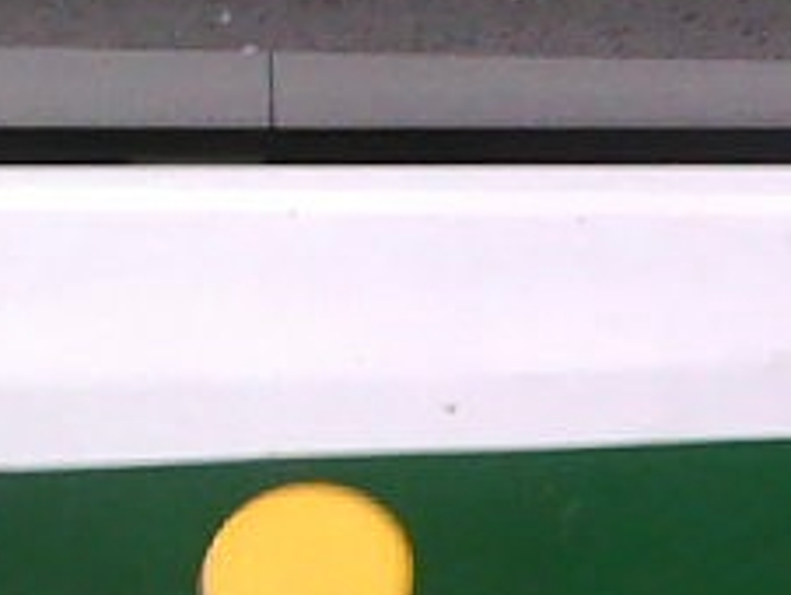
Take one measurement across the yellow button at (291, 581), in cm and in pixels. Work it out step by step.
Physical span ≈ 3.8 cm
Edge pixels: (201, 581), (411, 581)
Span in pixels = 411 - 201 = 210 px
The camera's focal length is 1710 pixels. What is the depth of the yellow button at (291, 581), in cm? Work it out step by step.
Depth = focal length * physical span / span in pixels = 1710 * 3.8 / 210 = 30.9 cm
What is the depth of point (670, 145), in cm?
59.9
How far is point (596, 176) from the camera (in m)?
0.587
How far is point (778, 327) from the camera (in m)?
0.550
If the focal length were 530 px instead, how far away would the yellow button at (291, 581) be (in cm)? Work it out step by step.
Depth = focal length * physical span / span in pixels = 530 * 3.8 / 210 = 9.6 cm
